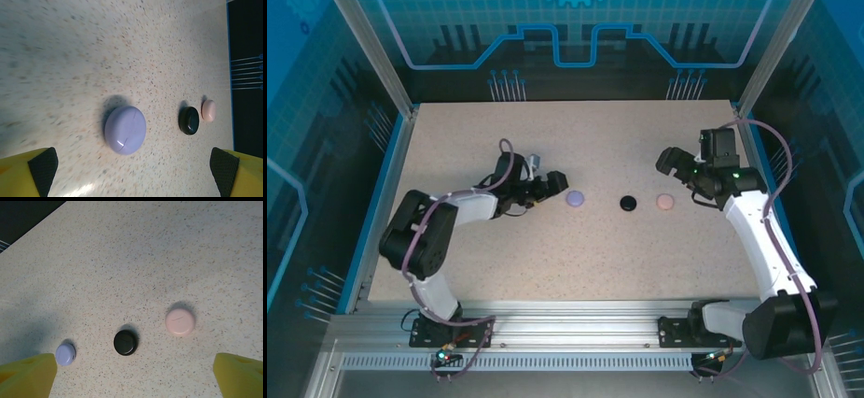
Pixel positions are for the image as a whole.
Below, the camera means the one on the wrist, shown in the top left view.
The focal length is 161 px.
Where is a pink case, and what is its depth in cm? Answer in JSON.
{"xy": [208, 110], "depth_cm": 33.9}
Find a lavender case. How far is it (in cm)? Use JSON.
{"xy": [125, 129], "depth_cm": 14.9}
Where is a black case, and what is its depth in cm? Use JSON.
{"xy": [189, 120], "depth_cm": 26.0}
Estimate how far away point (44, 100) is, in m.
0.12
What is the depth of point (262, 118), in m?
0.57
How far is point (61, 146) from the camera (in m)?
0.12
